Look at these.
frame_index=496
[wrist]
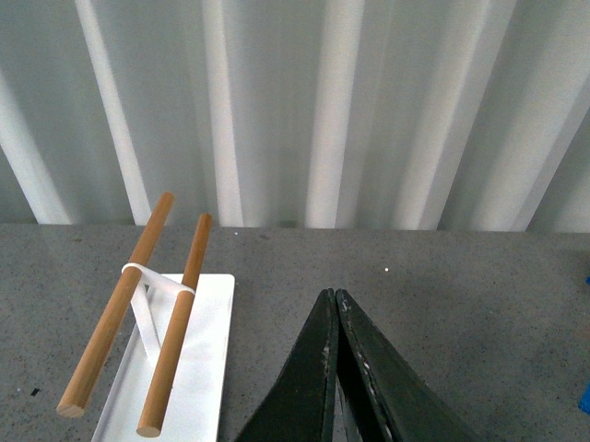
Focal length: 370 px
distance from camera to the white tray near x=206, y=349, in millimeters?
401mm
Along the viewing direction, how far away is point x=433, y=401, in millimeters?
62mm
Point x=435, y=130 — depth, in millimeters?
529mm
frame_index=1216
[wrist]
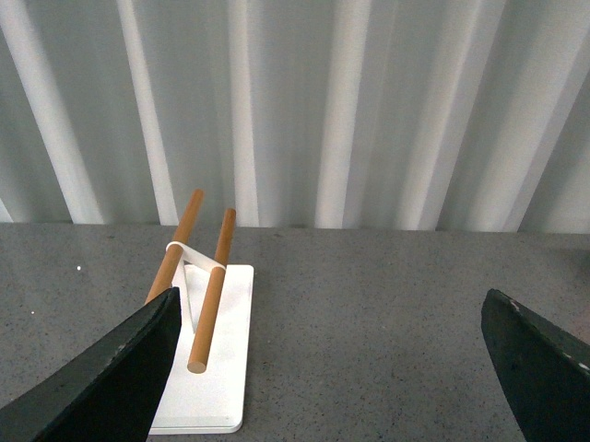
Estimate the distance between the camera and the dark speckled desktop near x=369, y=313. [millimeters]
493mm
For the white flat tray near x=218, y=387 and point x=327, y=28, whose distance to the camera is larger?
point x=327, y=28
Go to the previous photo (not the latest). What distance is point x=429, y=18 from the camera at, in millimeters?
459mm
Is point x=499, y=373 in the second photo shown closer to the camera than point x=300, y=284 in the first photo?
yes
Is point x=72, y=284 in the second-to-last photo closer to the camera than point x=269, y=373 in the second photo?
no
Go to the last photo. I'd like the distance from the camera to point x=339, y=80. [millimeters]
538mm
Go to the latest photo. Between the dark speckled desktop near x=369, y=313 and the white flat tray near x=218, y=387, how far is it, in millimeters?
216mm
